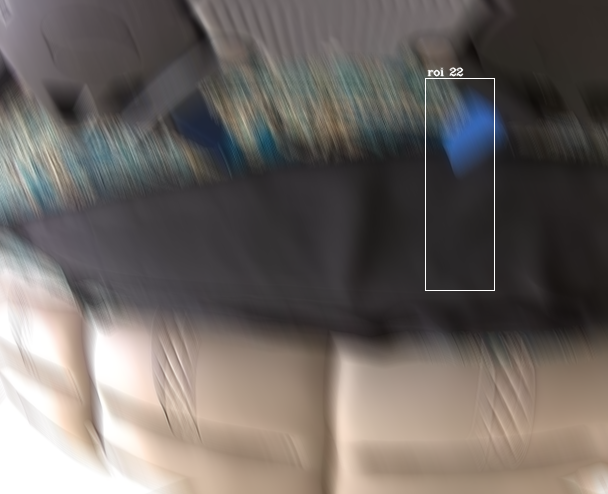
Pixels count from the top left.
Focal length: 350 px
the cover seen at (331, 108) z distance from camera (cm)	16.2
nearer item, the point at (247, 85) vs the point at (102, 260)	point at (247, 85)
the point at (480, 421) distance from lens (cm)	51.8
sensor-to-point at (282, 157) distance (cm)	19.4
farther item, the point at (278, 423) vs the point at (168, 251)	point at (278, 423)
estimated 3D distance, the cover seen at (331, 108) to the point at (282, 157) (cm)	4.4
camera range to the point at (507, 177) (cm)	16.9
